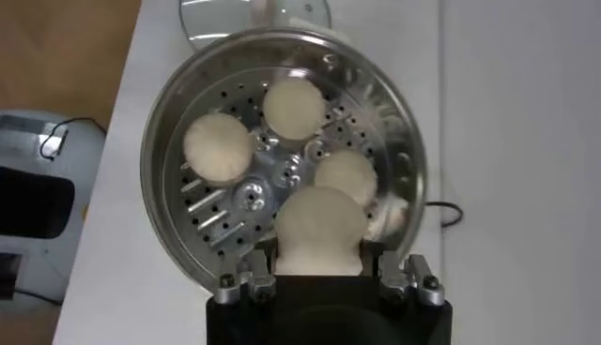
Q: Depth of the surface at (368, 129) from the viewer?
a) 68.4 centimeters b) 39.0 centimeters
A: b)
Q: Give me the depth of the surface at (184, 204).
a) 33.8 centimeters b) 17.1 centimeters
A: a)
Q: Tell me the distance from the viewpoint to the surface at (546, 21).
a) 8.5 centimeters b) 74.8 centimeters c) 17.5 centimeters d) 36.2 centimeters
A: b)
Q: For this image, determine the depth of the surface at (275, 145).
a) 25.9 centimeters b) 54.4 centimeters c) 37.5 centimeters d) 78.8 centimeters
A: c)
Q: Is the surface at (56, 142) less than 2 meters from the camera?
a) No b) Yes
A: b)
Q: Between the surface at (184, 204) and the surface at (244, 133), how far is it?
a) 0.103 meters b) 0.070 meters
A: a)
